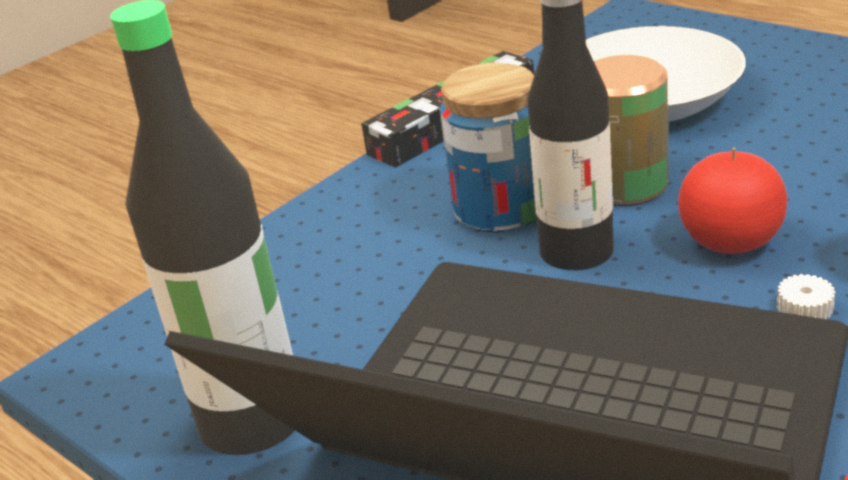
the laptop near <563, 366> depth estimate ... 76 cm
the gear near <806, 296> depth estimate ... 78 cm
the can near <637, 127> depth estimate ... 89 cm
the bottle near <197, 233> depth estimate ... 65 cm
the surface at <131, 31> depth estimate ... 60 cm
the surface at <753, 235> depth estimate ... 82 cm
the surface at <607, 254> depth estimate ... 87 cm
